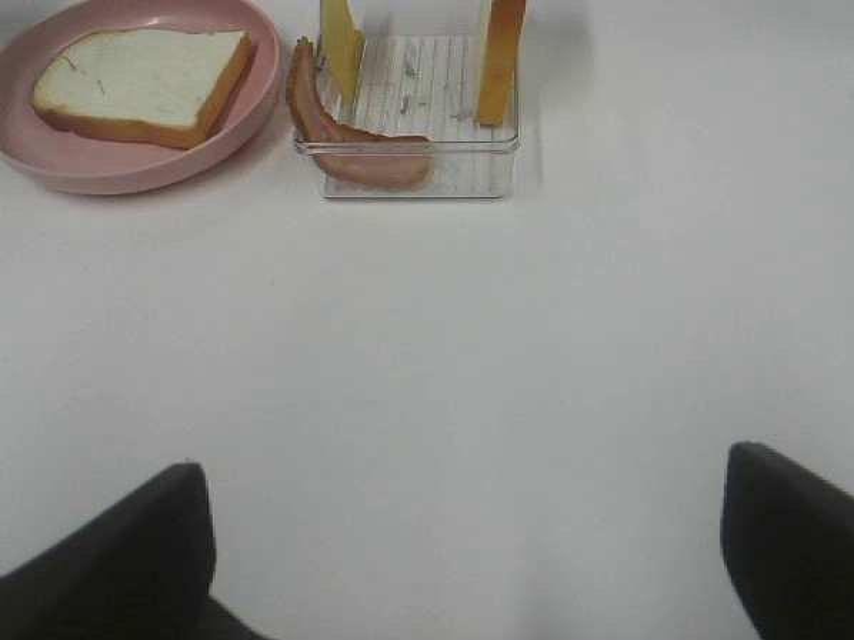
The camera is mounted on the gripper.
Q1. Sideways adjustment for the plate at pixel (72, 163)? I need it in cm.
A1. left 23.9

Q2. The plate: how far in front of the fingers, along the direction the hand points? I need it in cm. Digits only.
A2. 37.1

